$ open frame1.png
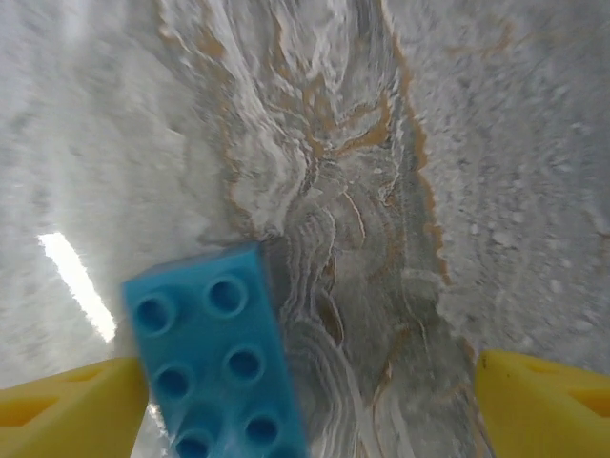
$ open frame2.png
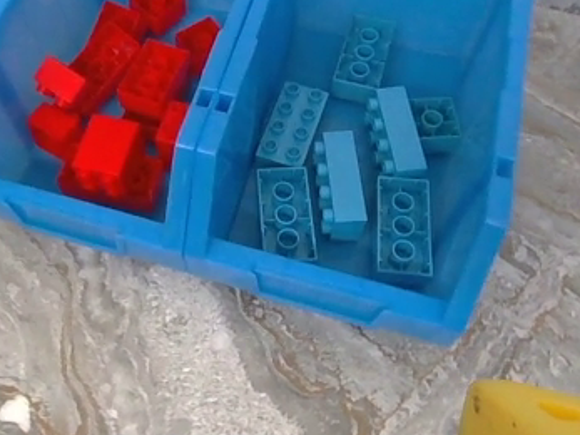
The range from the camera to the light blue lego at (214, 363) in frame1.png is 8.3 cm.
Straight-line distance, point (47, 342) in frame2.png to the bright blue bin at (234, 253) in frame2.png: 13.4 cm.
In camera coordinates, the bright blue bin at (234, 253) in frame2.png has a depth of 36.3 cm.
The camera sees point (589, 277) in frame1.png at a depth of 11.2 cm.
